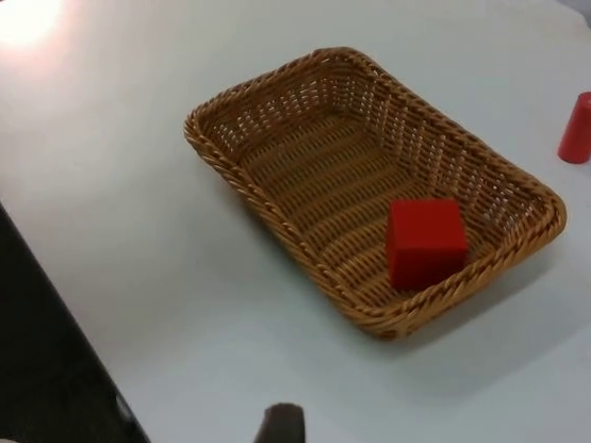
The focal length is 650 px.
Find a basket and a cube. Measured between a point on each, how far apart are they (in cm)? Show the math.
Basket: at (319, 141), depth ≈ 61.5 cm
Cube: at (426, 229), depth ≈ 46.1 cm
Gap in the image plane ≈ 11.6 cm
Depth gap = 61.5 - 46.1 = 15.4 cm
Total distance = √(gap in the image plane² + depth gap²) = √(11.6² + 15.4²) = 19.3 cm
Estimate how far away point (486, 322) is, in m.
0.487
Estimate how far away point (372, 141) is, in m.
0.613
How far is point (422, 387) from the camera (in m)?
0.449
